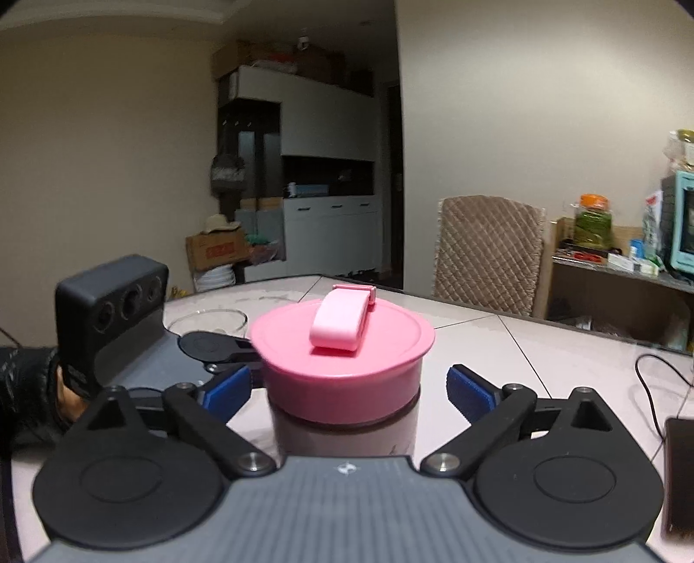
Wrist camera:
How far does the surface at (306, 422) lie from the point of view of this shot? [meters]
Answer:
0.135 m.
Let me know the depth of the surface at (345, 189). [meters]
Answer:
3.092 m.
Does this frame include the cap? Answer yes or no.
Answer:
Yes.
